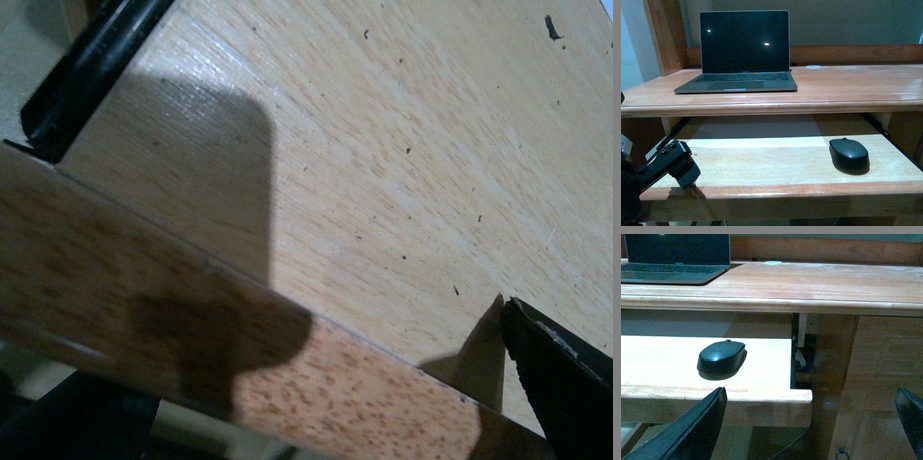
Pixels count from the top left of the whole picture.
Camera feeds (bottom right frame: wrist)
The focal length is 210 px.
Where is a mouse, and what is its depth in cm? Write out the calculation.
Pixel: (722, 357)
Endpoints: (698, 357), (742, 357)
Apparent size = 742 - 698 = 44 px
Physical size ≈ 6.1 cm
Distance = focal length × physical size / apparent size = 210 × 6.1 / 44 = 29.1 cm
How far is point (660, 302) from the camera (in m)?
0.372
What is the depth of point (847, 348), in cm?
44.0
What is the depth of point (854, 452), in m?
0.636
